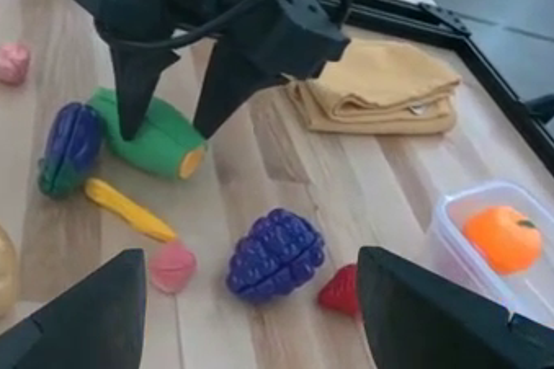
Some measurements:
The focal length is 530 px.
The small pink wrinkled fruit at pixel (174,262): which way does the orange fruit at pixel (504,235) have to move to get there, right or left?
left
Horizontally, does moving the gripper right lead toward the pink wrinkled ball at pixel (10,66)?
No
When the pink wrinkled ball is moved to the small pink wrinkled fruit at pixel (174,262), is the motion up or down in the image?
down
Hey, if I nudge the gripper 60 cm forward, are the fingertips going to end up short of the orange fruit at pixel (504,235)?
No
